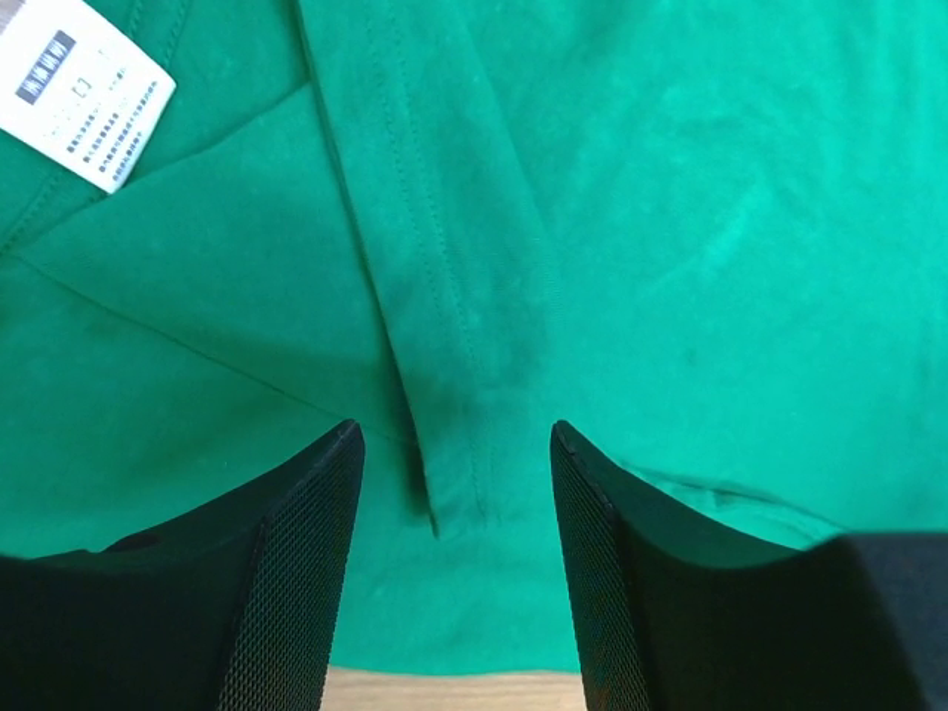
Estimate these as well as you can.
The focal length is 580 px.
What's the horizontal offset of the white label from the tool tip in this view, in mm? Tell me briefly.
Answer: Roughly 77 mm to the left for the white label.
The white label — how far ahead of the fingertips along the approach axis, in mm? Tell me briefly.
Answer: Roughly 40 mm ahead of the tips.
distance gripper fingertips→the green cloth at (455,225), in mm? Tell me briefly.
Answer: Roughly 63 mm.
